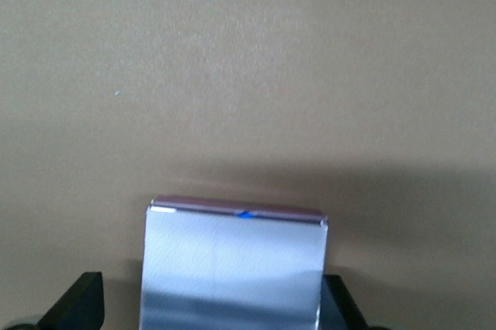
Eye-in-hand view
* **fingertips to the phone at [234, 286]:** 13 millimeters
